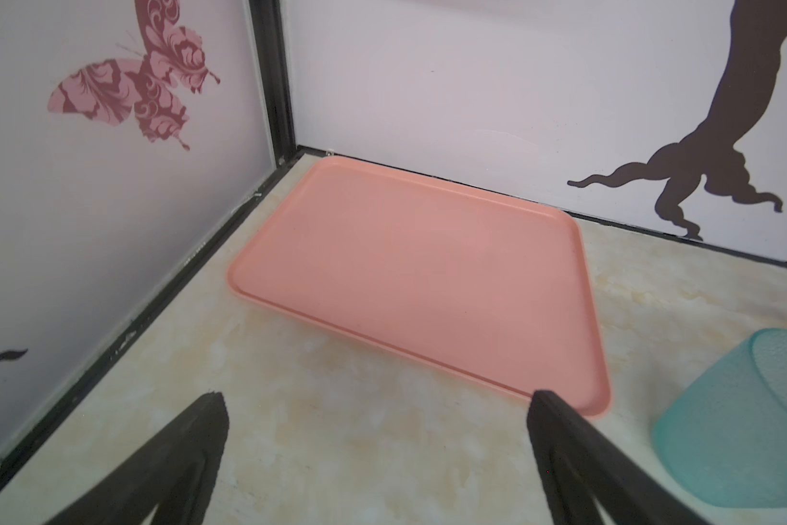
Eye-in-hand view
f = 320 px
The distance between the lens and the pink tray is 37.6 centimeters.
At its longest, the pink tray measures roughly 39.0 centimeters.
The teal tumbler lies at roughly 20.4 centimeters from the camera.
